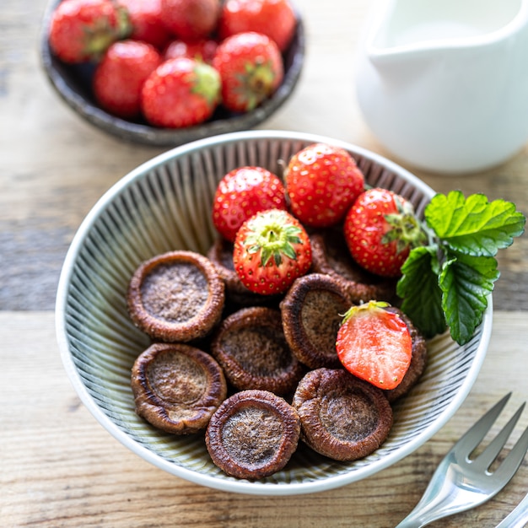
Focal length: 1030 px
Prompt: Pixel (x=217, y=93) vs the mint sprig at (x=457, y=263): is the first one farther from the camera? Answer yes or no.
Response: Yes

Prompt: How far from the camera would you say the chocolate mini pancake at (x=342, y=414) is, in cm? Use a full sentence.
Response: The range from the camera to the chocolate mini pancake at (x=342, y=414) is 35.4cm.

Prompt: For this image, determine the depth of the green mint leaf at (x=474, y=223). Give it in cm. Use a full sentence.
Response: The distance between the lens and the green mint leaf at (x=474, y=223) is 37.2cm.

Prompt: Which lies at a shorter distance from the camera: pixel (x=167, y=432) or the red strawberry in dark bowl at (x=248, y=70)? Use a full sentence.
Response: Of pixel (x=167, y=432) and the red strawberry in dark bowl at (x=248, y=70), nearest the camera position is pixel (x=167, y=432).

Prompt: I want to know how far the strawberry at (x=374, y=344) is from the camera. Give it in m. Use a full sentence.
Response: Looking through the camera, the strawberry at (x=374, y=344) is about 0.357m away.

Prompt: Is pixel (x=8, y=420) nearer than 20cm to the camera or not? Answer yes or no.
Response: No

